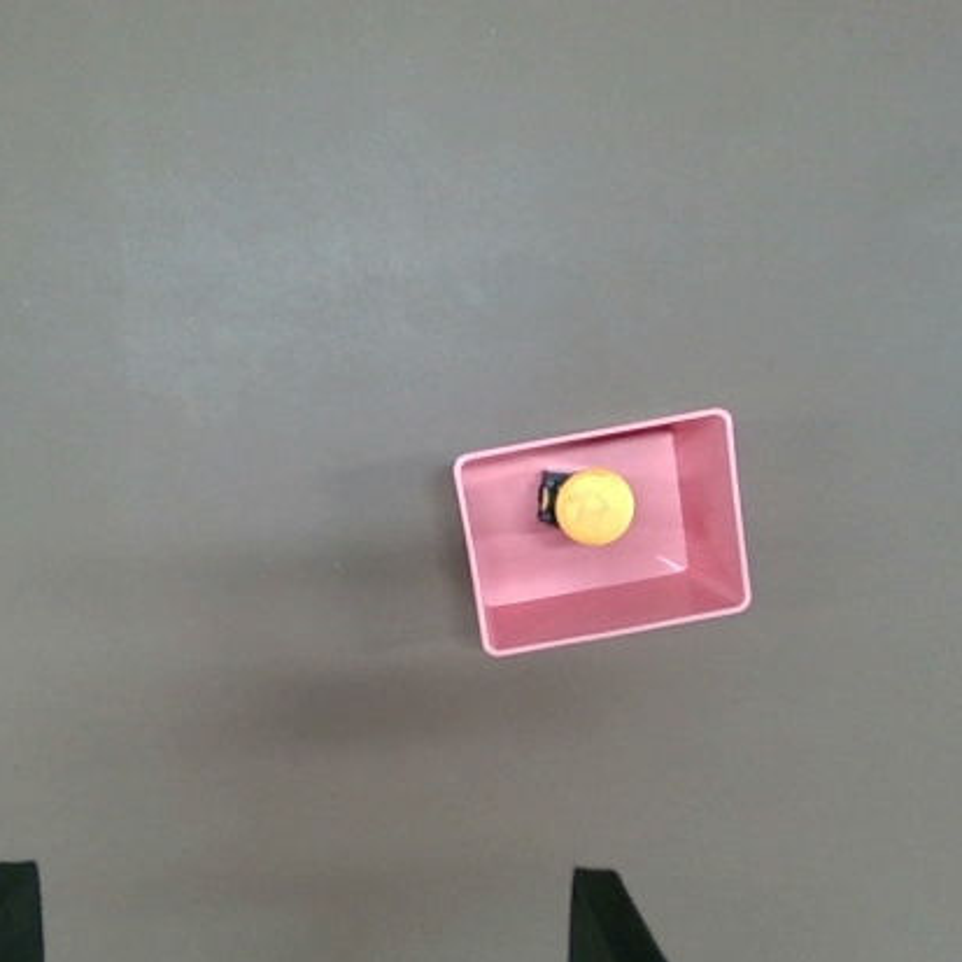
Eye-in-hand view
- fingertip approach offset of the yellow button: 29.4 centimetres.
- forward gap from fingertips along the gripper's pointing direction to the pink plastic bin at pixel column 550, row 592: 37.8 centimetres.
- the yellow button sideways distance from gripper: Right 12.3 centimetres.
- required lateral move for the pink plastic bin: Right.
